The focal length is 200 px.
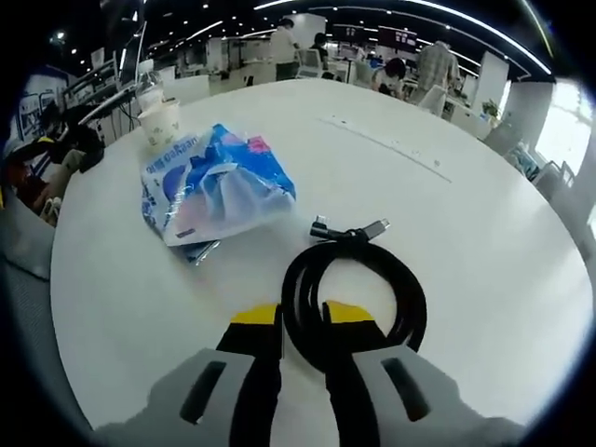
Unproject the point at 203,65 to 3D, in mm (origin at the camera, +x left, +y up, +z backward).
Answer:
(2928, 4605, -3966)

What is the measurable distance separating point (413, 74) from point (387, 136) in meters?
2.53

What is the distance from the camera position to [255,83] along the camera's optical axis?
4.01 m

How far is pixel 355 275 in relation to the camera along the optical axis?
144 millimetres

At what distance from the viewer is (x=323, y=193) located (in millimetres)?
206

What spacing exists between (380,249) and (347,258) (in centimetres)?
2.8

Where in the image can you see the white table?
(484, 233)

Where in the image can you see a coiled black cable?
(415, 303)

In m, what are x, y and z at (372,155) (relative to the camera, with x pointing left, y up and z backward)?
(-0.107, 0.098, -0.272)

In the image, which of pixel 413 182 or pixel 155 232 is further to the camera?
pixel 413 182

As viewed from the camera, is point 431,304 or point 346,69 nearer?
point 431,304

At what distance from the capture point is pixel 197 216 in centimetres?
11.0

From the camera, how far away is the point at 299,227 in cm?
17.3

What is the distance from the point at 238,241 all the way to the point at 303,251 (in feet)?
0.18

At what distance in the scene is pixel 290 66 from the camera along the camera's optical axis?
263.7cm

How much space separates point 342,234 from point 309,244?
0.03 metres

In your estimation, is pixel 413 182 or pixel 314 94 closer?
pixel 413 182

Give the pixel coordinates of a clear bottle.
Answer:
[145,88]

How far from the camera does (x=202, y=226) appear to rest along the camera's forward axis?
0.372 feet

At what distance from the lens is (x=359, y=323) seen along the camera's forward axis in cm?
8.0

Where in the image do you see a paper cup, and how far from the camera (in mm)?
(160, 121), 207 mm
